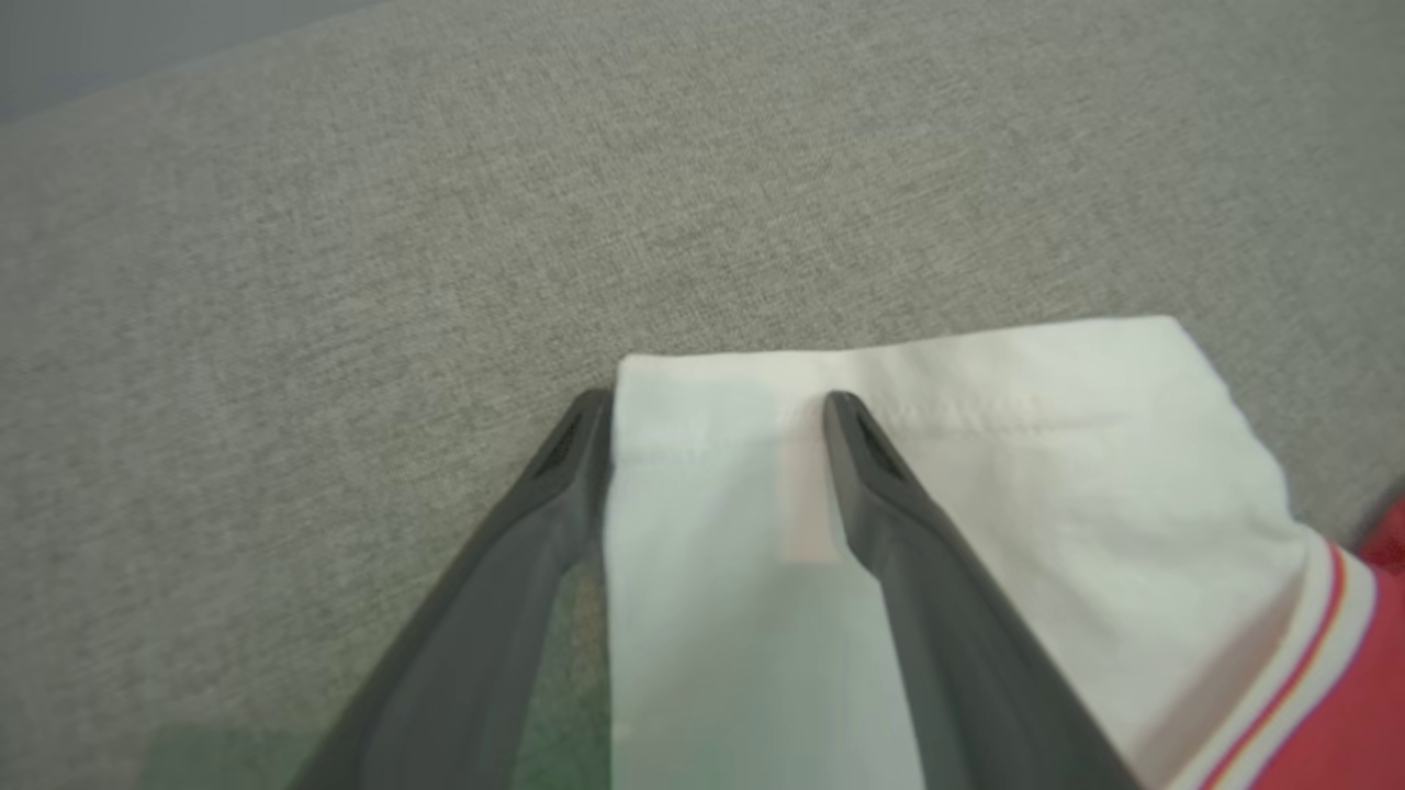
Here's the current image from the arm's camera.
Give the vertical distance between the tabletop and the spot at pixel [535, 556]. 1.7 cm.
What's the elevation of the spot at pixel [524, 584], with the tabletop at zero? 1.9 cm.
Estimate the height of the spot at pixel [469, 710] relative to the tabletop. 2.7 cm.
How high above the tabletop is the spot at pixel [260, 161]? 0.0 cm.
